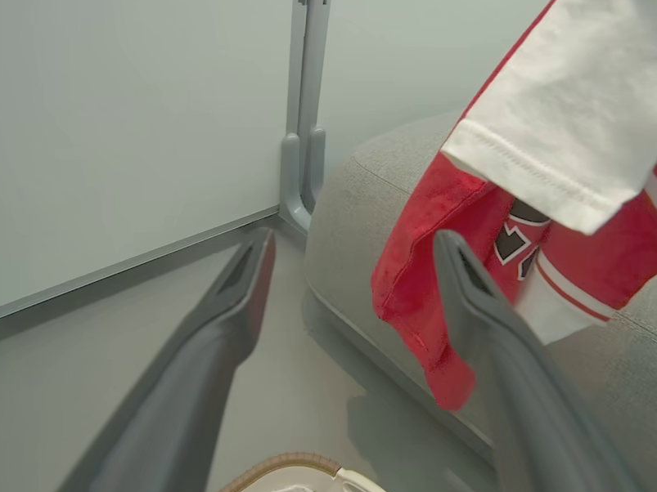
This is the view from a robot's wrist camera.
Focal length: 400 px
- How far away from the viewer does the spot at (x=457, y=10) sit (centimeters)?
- About 84.0 cm.
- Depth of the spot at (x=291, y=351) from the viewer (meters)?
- About 0.614 m.
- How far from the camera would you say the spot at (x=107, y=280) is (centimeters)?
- About 66.5 cm.
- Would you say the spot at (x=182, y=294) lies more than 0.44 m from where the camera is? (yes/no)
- Yes.
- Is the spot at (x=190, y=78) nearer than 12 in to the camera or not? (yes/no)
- No.
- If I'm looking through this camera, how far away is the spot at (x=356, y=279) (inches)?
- About 19.4 in.
